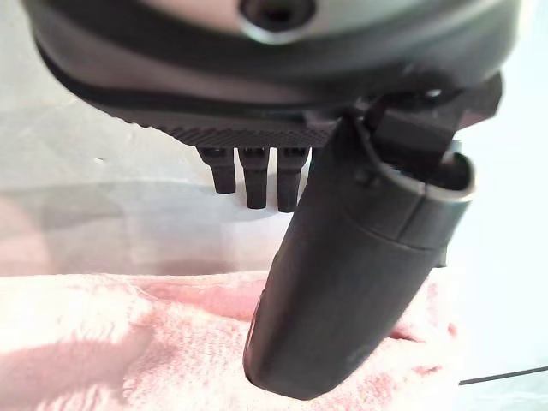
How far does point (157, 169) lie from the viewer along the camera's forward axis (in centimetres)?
16.4

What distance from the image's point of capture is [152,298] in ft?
0.52

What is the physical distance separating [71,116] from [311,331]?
0.570 feet

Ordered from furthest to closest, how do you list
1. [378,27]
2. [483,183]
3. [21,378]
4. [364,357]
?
[483,183] > [21,378] > [364,357] > [378,27]

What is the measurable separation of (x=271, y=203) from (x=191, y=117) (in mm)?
114

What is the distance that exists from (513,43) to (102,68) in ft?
0.28

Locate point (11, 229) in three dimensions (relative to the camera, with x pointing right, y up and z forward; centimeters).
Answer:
(-16.5, -0.9, 16.2)

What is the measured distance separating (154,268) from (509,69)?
272 mm

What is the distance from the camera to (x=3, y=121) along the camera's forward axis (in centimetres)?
14.5

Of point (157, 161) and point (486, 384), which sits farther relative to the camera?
point (486, 384)

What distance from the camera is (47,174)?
6.18 inches

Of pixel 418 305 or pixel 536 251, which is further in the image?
pixel 536 251

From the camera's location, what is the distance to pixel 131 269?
17.5 centimetres

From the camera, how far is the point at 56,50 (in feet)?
0.18

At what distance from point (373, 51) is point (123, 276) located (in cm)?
17.8

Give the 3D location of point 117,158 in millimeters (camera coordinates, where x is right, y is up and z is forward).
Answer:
(-96, 34, 159)

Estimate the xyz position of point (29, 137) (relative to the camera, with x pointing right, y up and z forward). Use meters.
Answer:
(-0.142, 0.045, 0.150)

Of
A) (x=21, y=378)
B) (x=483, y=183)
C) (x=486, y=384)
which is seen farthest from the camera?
(x=486, y=384)

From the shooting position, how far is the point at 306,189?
0.207ft

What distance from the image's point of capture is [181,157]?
164mm

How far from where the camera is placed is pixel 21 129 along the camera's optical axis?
0.15 m

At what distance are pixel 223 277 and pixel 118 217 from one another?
3.08 inches
